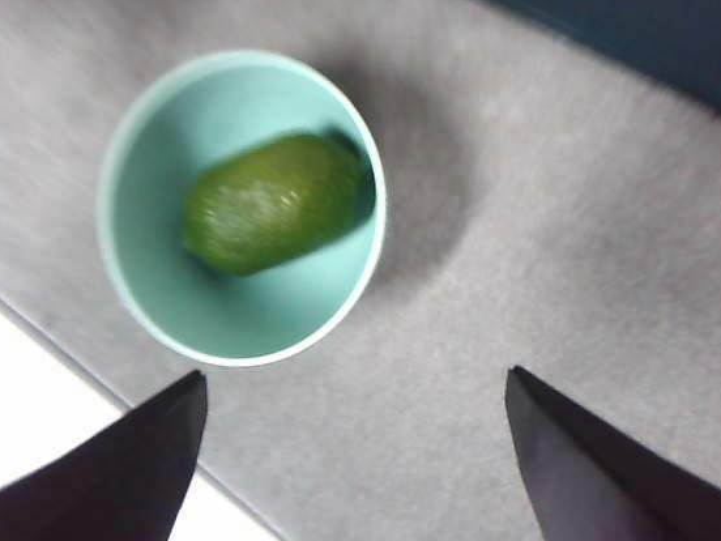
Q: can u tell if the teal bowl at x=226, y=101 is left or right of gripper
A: left
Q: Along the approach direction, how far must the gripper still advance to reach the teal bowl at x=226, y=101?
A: 15.1cm
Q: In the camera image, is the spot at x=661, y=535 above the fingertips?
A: no
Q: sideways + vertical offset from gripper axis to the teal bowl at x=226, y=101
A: 5.5cm left, 3.9cm up
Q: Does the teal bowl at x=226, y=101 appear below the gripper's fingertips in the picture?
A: no
